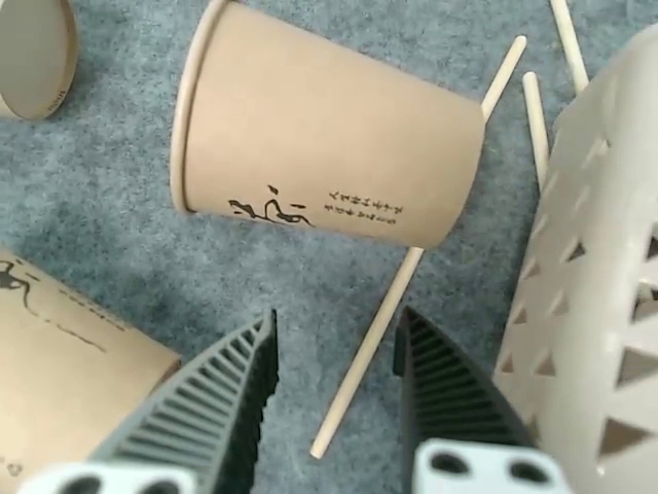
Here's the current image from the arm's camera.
From the lens, the spot at pixel (422, 173) is about 137 millimetres away.
Comparing the wooden chopstick at (382, 313) and the paper cup at (329, 144), the smaller distance from the camera belongs to the paper cup.
For the spot at pixel (322, 201) versus the spot at pixel (23, 178), the deeper object is the spot at pixel (23, 178).
Taking depth into account, the paper cup at (329, 144) and the wooden chopstick at (382, 313) are 76 millimetres apart.
Relative to the camera, the spot at pixel (66, 240) sits at a depth of 187 millimetres.
From the camera's viewpoint, the closer of the spot at pixel (551, 266) and the spot at pixel (492, 278) is the spot at pixel (551, 266).
The range from the camera to the spot at pixel (548, 191) is 179 millimetres.
